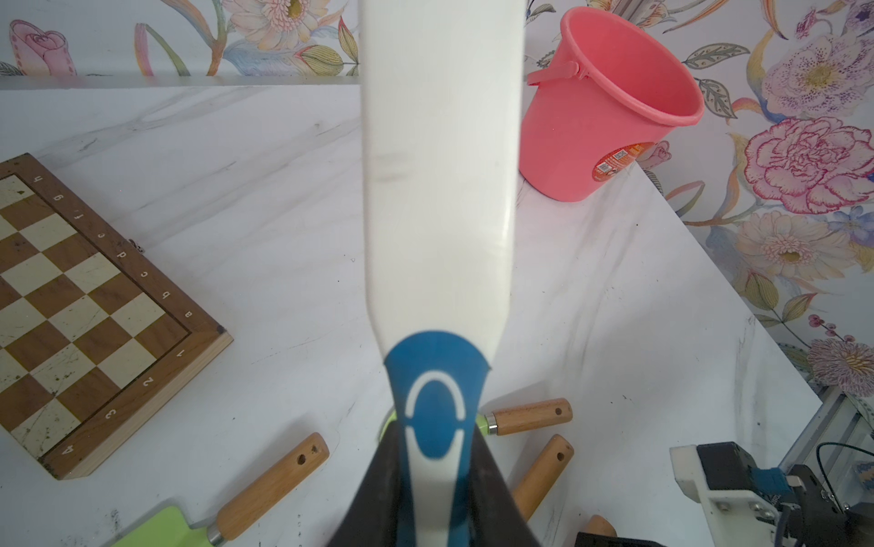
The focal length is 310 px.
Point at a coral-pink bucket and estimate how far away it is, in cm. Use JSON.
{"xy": [617, 92], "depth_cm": 33.1}
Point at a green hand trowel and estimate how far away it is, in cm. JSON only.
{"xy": [232, 521], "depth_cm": 21.5}
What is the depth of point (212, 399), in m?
0.260
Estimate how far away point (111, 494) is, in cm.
21.9
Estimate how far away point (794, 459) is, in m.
0.415
